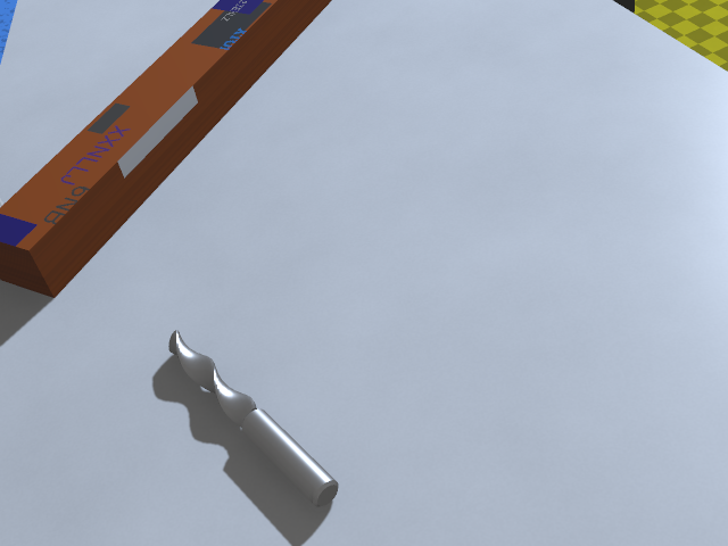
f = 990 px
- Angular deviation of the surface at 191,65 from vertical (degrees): 90
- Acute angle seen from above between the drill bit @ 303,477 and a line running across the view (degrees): 50
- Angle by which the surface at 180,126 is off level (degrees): 90
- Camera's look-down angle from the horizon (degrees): 45
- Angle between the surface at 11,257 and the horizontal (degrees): 90
